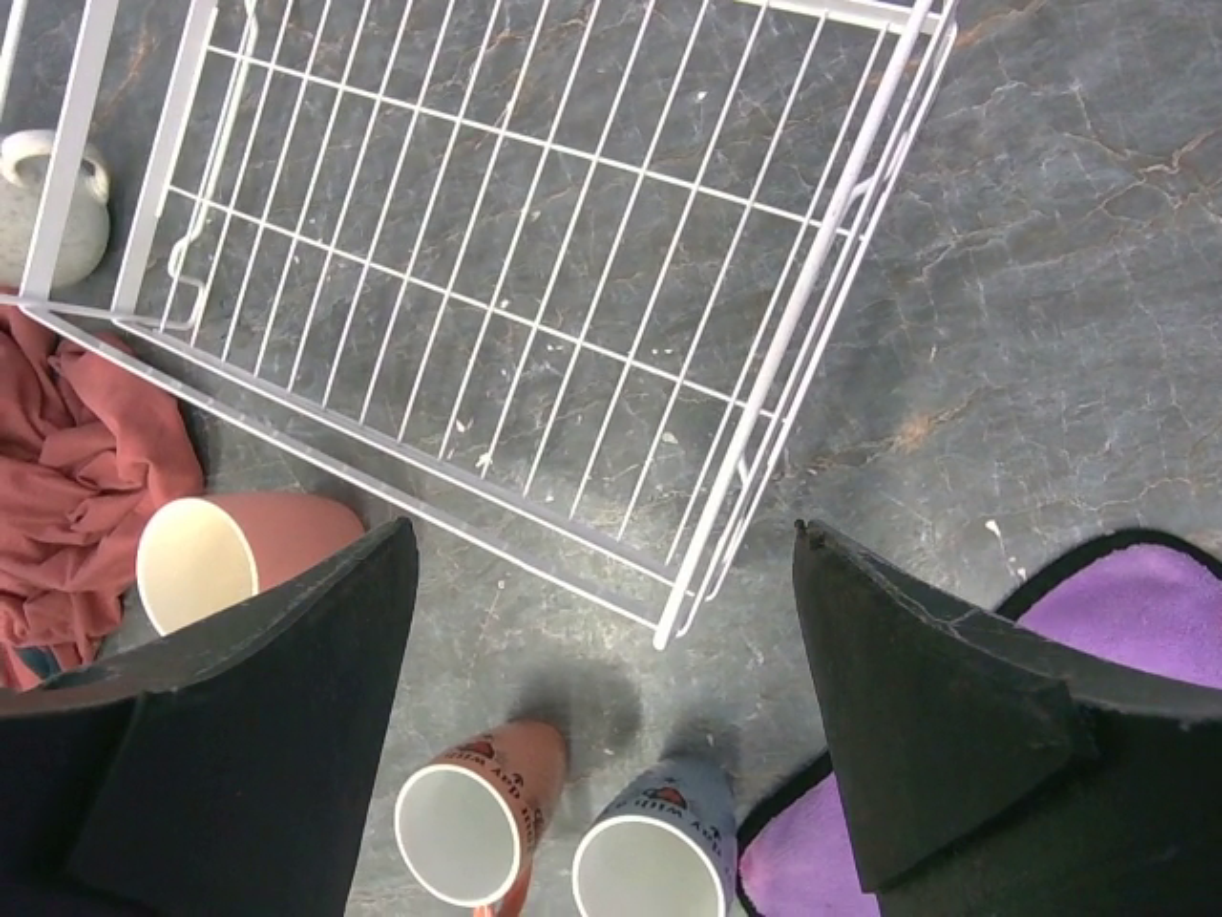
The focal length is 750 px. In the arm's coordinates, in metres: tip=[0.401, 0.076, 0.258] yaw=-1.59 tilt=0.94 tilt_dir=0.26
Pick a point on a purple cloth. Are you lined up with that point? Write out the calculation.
Purple cloth: at (1138, 610)
Where the gripper would land if lowered vertically: (709, 513)
Error right in the image ~ 0.159 m
Error up in the image ~ -0.047 m
Image right, in the arm's axes = (cos(yaw), sin(yaw)) = (cos(-1.59), sin(-1.59)) = (-0.019, -1.000)
Image up, in the arm's axes = (-sin(yaw), cos(yaw)) = (1.000, -0.019)
Move = error right * image right + error up * image up = 0.159 * (-0.019, -1.000) + (-0.047) * (1.000, -0.019) = (-0.050, -0.158) m
Target = tip + move = (0.401, 0.076) + (-0.050, -0.158) = (0.351, -0.082) m
Length of the move = sqrt((-0.050)**2 + (-0.158)**2) = 0.166 m
Lined up (within 0.02 m)? 0.166 >= 0.02, so no
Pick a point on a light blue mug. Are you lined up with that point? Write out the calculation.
Light blue mug: at (659, 851)
Where the gripper would land if lowered vertically: (709, 513)
Error right in the image ~ -0.037 m
Error up in the image ~ -0.153 m
Image right, in the arm's axes = (cos(yaw), sin(yaw)) = (cos(-1.59), sin(-1.59)) = (-0.019, -1.000)
Image up, in the arm's axes = (-sin(yaw), cos(yaw)) = (1.000, -0.019)
Move = error right * image right + error up * image up = -0.037 * (-0.019, -1.000) + (-0.153) * (1.000, -0.019) = (-0.152, 0.040) m
Target = tip + move = (0.401, 0.076) + (-0.152, 0.040) = (0.249, 0.116) m
Length of the move = sqrt((-0.152)**2 + 0.040**2) = 0.157 m
Lined up (within 0.02 m)? 0.157 >= 0.02, so no
